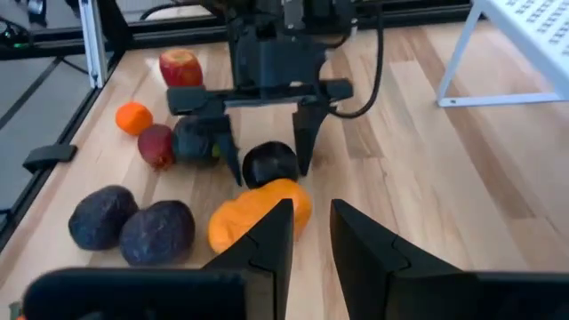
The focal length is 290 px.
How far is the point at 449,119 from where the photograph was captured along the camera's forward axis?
1.160 ft

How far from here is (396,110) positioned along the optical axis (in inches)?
14.57

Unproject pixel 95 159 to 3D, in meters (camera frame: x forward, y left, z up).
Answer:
(0.357, 0.236, 0.002)

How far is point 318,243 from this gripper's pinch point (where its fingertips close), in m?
0.170

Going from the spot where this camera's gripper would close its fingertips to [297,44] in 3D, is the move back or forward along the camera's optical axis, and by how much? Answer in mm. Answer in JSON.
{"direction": "forward", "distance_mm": 107}

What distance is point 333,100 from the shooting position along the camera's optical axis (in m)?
0.281

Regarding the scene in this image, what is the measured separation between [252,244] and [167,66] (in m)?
0.381

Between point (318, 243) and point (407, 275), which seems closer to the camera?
point (407, 275)

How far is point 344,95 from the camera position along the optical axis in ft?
0.924

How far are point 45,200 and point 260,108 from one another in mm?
274

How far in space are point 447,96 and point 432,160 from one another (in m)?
0.116

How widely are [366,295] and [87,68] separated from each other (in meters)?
0.591

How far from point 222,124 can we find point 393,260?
0.219 m

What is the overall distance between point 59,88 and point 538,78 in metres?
0.713

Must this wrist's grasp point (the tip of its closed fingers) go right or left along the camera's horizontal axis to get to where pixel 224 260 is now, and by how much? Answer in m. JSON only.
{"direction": "left", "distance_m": 0.023}

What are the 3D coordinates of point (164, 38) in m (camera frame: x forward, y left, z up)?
(0.515, 0.217, 0.221)

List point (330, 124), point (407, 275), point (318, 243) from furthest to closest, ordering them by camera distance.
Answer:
point (330, 124)
point (318, 243)
point (407, 275)

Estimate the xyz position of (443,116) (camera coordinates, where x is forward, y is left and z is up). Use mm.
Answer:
(358, -197, 57)

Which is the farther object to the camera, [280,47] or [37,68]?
[37,68]

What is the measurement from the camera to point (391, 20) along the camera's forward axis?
1.626 feet

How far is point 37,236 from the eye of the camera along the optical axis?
29.5 centimetres

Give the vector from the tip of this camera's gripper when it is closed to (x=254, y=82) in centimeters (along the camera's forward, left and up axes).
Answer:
(12.2, 3.5, 8.2)

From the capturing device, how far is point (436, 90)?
1.275 feet

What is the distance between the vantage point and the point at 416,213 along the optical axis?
10.97 inches

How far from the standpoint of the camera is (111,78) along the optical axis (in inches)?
18.51

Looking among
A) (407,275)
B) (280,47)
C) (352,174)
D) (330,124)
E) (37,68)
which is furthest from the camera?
(37,68)

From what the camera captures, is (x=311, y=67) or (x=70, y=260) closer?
(x=311, y=67)
